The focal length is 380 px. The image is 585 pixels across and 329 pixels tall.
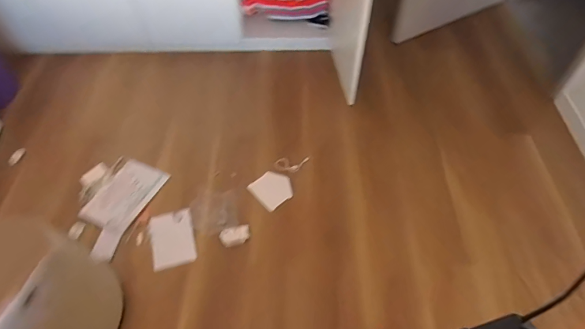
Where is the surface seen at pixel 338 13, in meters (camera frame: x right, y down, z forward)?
(0.251, -0.827, 2.088)

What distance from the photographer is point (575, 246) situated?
4.946ft

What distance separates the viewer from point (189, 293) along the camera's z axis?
134.3 cm

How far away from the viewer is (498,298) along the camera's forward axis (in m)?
1.289

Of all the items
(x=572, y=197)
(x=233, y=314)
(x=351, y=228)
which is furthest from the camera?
(x=572, y=197)

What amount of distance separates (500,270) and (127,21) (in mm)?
2046

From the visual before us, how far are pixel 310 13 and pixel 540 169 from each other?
4.658 ft

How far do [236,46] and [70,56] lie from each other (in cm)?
90.0

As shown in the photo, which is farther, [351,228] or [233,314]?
[351,228]

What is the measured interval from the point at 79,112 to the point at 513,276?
2.057 metres

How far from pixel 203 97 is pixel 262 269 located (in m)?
1.018

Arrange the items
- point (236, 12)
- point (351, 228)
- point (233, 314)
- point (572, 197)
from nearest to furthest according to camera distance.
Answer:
point (233, 314), point (351, 228), point (572, 197), point (236, 12)

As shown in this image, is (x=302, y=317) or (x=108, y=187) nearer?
(x=302, y=317)

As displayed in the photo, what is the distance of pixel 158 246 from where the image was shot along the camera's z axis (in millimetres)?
1424

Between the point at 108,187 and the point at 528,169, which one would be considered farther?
the point at 528,169

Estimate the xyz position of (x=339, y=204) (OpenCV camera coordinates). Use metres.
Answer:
(0.192, 0.164, 1.558)

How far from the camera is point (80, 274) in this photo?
1208 mm

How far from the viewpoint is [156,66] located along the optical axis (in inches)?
81.49

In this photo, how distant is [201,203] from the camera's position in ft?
4.975

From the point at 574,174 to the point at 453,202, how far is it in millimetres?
682

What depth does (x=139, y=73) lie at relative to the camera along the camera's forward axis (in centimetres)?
204.7

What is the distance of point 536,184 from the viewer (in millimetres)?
1692

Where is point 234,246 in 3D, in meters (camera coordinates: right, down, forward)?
(-0.216, 0.306, 1.419)
